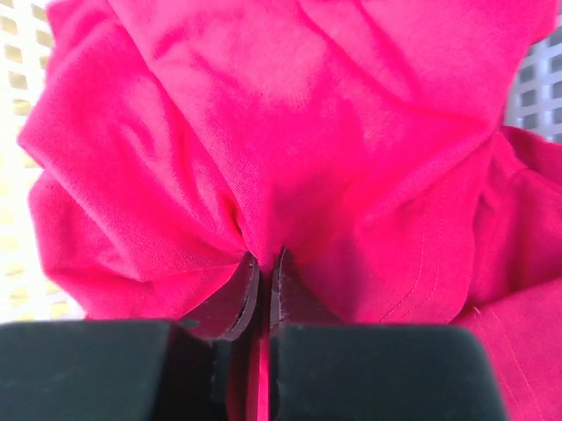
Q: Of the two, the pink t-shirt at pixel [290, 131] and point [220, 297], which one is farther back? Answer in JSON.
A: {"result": "pink t-shirt at pixel [290, 131]"}
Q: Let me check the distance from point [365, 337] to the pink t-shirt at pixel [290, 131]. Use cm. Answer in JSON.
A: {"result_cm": 10}
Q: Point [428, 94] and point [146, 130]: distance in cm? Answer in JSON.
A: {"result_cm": 11}
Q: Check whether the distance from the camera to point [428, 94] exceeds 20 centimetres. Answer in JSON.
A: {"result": false}
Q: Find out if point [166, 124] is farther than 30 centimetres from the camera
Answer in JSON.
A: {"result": false}
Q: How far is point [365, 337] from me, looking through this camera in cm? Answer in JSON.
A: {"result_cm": 3}
